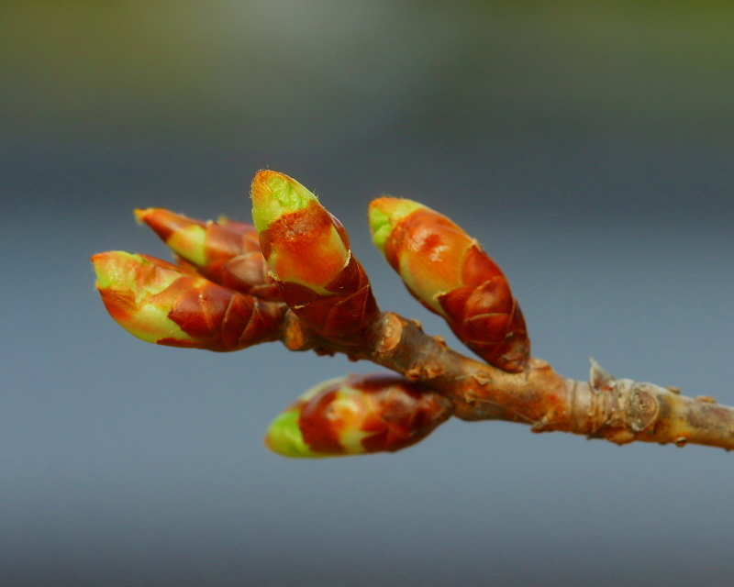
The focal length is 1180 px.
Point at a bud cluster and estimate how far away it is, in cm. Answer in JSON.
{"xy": [316, 298], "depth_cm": 5.5}
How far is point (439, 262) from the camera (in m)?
0.059
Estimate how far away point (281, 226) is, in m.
0.052
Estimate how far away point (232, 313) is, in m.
0.057
